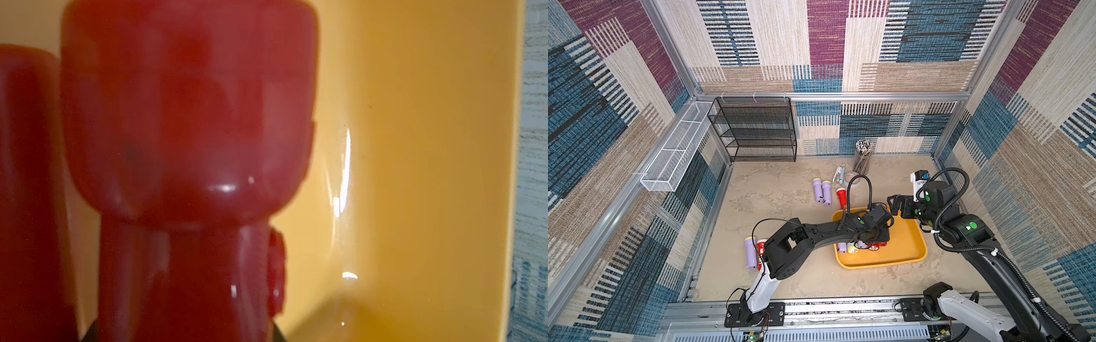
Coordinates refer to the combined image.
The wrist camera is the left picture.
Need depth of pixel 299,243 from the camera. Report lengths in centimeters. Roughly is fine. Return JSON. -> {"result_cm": 19}
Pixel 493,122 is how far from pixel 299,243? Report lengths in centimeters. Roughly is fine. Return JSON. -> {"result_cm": 10}
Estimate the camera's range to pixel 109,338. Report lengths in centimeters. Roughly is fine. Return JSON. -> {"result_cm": 6}
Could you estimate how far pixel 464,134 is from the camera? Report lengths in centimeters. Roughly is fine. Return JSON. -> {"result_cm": 18}
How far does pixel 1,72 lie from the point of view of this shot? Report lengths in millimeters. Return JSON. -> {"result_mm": 63}
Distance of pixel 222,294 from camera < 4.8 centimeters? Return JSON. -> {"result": false}
